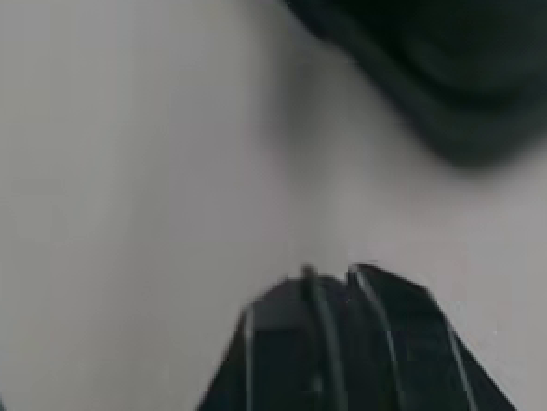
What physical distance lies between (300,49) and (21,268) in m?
0.088

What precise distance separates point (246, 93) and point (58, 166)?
0.172 ft

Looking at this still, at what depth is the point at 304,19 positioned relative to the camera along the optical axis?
18.9 cm

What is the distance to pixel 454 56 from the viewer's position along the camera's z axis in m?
0.141

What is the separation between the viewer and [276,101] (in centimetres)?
18.0

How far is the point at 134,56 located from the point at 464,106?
0.299 ft

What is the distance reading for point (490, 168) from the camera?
162 mm

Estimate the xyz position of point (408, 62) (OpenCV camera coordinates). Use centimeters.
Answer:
(2.8, -3.0, 15.5)

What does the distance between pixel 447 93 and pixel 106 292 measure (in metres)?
0.089

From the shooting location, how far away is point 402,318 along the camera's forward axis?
7.4 centimetres

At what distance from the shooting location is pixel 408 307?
77mm

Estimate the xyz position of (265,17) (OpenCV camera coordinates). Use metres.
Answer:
(-0.002, -0.049, 0.192)

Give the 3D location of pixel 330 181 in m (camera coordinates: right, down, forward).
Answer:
(0.013, -0.006, 0.168)

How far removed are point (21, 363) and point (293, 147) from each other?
0.265ft

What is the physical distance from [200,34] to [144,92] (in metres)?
0.021

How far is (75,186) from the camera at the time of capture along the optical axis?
186 mm

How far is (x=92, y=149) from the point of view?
18.9 cm

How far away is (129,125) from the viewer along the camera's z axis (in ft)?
0.618
